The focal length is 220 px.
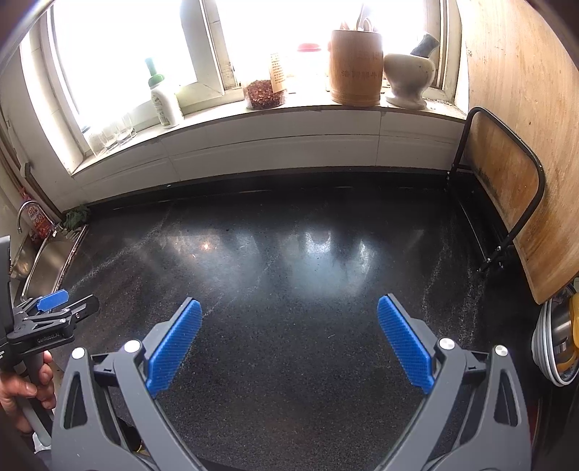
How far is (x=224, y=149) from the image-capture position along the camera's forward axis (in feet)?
1.340

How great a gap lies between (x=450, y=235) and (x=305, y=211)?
291 mm

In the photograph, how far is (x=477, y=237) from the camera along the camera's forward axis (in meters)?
0.308

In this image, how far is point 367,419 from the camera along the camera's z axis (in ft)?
0.645

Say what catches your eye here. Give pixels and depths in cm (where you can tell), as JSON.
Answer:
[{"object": "mortar", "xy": [407, 82], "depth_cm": 27.3}, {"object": "counter", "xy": [290, 272], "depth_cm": 34.4}, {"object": "cutting board", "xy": [507, 181]}, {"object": "wooden holder", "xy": [356, 69], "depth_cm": 26.4}, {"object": "bottle", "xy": [165, 98], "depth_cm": 32.4}]

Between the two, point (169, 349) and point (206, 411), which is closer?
point (169, 349)

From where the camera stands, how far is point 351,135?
0.370 metres

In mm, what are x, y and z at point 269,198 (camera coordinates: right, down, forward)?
(-46, -81, 455)

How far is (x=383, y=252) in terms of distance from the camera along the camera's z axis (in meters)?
0.346

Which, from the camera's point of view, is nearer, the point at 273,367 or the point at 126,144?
the point at 273,367

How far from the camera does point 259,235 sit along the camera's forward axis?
0.398 metres

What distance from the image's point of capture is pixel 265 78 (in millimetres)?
346

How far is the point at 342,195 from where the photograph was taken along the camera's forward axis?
43.8cm

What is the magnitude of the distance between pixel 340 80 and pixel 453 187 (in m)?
0.320

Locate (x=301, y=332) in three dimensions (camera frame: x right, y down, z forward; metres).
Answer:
(0.014, 0.130, 0.284)

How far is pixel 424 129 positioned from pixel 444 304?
1.038ft

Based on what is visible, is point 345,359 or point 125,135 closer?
point 345,359

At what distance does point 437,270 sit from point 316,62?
17.19 inches
